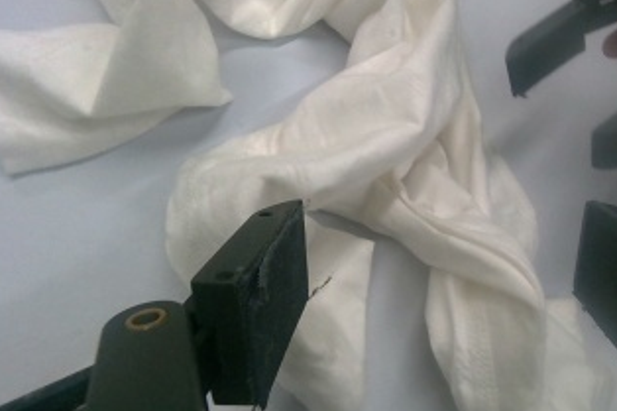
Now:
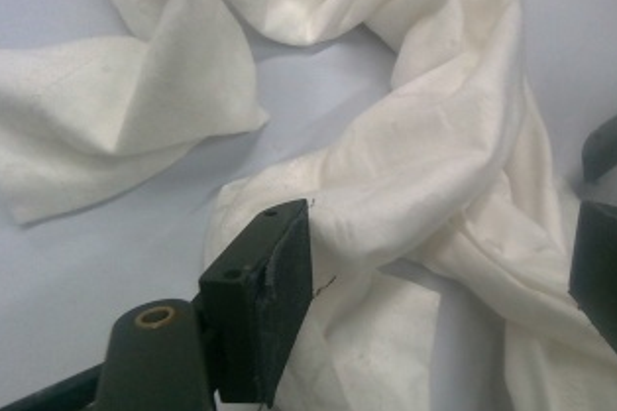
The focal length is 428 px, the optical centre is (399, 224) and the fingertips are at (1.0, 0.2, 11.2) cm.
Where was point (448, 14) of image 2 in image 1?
[389, 10]
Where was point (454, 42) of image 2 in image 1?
[394, 33]
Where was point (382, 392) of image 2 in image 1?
[326, 320]
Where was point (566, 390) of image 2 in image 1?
[473, 319]
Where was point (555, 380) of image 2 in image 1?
[463, 311]
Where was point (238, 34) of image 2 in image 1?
[201, 21]
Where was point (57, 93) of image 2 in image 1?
[44, 65]
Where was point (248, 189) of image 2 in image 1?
[209, 153]
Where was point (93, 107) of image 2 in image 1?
[74, 77]
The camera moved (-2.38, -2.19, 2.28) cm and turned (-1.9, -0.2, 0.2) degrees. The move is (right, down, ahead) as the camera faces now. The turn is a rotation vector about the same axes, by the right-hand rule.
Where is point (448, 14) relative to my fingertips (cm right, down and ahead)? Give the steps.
Same point in image 1: (389, 10)
Lens distortion: small
Corrected for the turn = (389, 10) rotated by (1.9, 0.2, -0.2) degrees = (390, -8)
Shift in x = 390 - 448 = -58 px
Pixels from centre = 390 - 399 = -9 px
Depth = (focal length * move right - pixels from centre * move ahead) / shift = (428 * (-2.38) - (-9) * 2.28) / (-58) = (-1018.64 - (-20.52)) / (-58) = -998.12 / (-58) = 17.2 cm
Right of the camera = (x - centre x) * depth / focal length = (448 - 399) * 17.2 / 428 = 2.0 cm
Down from the camera = (y - centre y) * depth / focal length = (14 - 224) * 17.2 / 428 = -8.4 cm
From the fingertips = (right, down, depth) - fingertips = (2.0, -8.4, 17.2) - (1.0, 0.2, 11.2) = (1.0, -8.6, 6.0) cm
Between the fingers? no
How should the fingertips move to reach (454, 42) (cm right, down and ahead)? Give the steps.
Same point in image 1: (394, 33)
Lens distortion: small
Corrected for the turn = (394, 33) rotated by (1.9, 0.2, -0.2) degrees = (395, 16)
Shift in x = 395 - 454 = -59 px
Pixels from centre = 395 - 399 = -4 px
Depth = (focal length * move right - pixels from centre * move ahead) / shift = (428 * (-2.38) - (-4) * 2.28) / (-59) = (-1018.64 - (-9.12)) / (-59) = -1009.52 / (-59) = 17.1 cm
Right of the camera = (x - centre x) * depth / focal length = (454 - 399) * 17.1 / 428 = 2.2 cm
Down from the camera = (y - centre y) * depth / focal length = (42 - 224) * 17.1 / 428 = -7.3 cm
From the fingertips = (right, down, depth) - fingertips = (2.2, -7.3, 17.1) - (1.0, 0.2, 11.2) = (1.2, -7.5, 5.9) cm
Between the fingers? no
